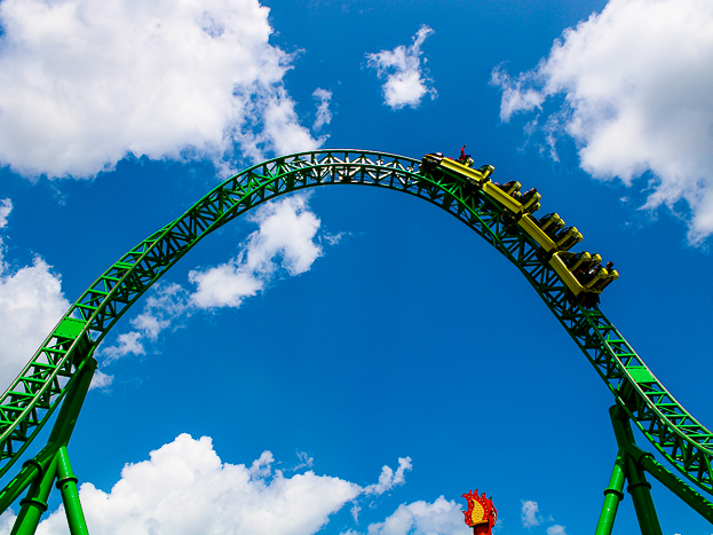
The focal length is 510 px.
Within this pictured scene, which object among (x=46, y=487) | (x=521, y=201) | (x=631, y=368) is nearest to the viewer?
(x=46, y=487)

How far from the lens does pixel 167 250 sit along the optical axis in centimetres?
1427

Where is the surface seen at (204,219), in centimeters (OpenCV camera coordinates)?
(-439, -140, 1473)

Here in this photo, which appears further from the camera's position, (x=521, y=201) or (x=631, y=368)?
(x=521, y=201)

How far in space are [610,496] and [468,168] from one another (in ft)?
32.0

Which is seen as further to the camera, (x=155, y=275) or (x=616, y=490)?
(x=155, y=275)

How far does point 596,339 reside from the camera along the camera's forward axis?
13885 mm

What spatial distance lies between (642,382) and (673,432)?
1.46m

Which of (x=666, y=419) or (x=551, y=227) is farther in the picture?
(x=551, y=227)

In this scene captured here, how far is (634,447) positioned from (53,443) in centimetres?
1378

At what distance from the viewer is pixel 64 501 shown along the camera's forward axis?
10.9 metres

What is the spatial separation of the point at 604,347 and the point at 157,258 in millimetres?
12444

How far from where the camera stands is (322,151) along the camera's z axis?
1607 centimetres

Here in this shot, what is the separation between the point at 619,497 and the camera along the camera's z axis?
11619 millimetres

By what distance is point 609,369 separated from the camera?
13.4 m

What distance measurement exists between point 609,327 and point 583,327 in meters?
0.67

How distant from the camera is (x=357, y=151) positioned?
1617 centimetres

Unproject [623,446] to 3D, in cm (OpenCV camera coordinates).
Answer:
(674, 450, 1264)

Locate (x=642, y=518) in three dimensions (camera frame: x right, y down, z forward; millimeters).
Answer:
(6639, 5804, 11592)

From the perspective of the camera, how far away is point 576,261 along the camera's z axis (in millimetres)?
14159

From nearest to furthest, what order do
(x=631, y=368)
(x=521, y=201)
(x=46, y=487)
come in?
(x=46, y=487) < (x=631, y=368) < (x=521, y=201)

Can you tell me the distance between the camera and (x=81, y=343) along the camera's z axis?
12565 mm

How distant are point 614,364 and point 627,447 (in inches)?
81.0
